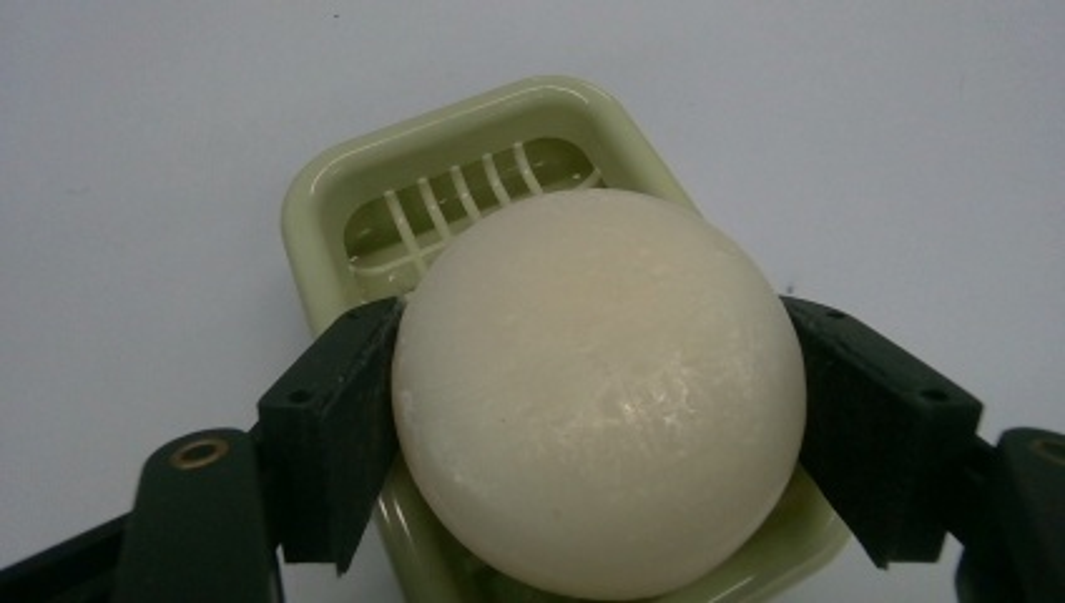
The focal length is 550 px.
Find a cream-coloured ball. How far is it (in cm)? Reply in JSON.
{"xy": [601, 388], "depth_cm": 7.1}
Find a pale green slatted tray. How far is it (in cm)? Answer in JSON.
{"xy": [541, 136], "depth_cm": 14.1}
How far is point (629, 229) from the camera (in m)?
0.08
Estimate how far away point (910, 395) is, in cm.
6.7
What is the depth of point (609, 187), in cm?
13.6
